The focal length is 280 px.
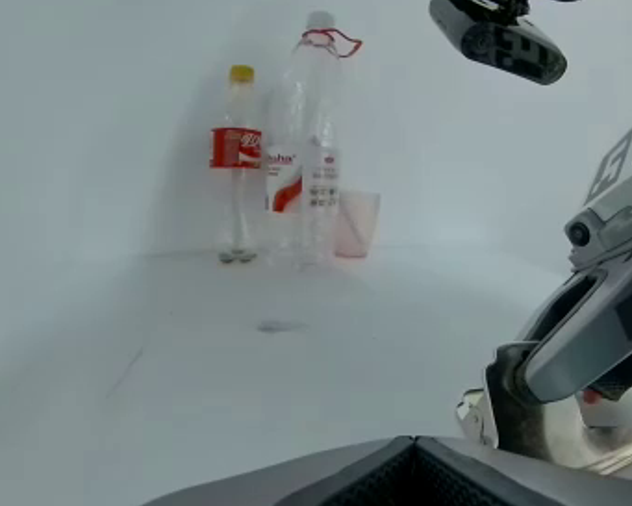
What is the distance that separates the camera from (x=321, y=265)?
0.39 m

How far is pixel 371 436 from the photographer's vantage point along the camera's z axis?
4.97 inches

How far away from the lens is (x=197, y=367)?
0.613 feet

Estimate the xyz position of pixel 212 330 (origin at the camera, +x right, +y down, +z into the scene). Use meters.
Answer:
(-0.088, 0.061, 0.233)

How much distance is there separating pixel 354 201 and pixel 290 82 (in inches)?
7.30

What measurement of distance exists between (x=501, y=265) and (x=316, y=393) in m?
0.45

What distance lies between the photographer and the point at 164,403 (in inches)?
6.08

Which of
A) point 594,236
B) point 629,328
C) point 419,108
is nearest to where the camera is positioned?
point 629,328

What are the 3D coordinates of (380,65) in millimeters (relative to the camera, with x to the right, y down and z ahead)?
(84, -302, 412)

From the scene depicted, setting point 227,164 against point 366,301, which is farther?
point 227,164

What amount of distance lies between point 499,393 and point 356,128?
42.5 cm

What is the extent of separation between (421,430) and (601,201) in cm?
18.5

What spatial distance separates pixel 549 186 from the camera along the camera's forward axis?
59.1cm

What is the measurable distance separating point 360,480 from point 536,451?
96 mm

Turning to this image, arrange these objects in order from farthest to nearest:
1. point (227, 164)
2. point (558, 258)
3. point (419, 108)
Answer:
point (558, 258) > point (419, 108) > point (227, 164)

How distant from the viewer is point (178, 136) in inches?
14.80

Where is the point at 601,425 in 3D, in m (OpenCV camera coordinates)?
(0.183, 0.112, 0.097)

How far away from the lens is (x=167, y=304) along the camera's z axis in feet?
0.91

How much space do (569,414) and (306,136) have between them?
0.38 m

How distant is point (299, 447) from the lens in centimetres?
12.4

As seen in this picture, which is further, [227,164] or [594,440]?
[227,164]

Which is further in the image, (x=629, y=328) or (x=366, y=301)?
(x=366, y=301)

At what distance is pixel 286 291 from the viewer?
30.8 cm
